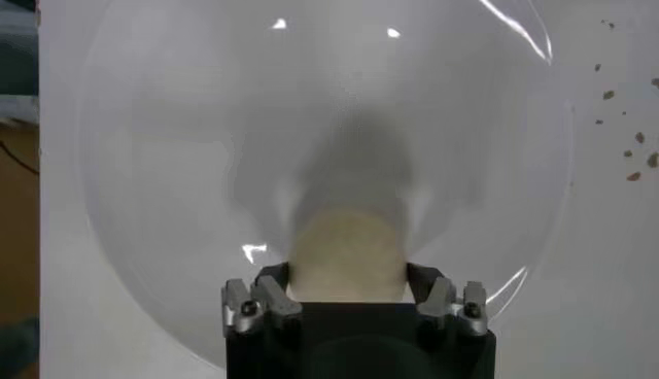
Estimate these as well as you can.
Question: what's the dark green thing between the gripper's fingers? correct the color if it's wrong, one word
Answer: beige

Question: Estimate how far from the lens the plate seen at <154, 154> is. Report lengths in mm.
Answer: 227

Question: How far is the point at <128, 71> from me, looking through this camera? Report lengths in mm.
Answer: 214

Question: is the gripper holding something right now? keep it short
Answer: yes, a pale rounded object

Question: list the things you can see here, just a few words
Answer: white plate, pale rounded object, gripper, speckled white surface

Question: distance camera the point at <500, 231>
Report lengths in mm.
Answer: 244

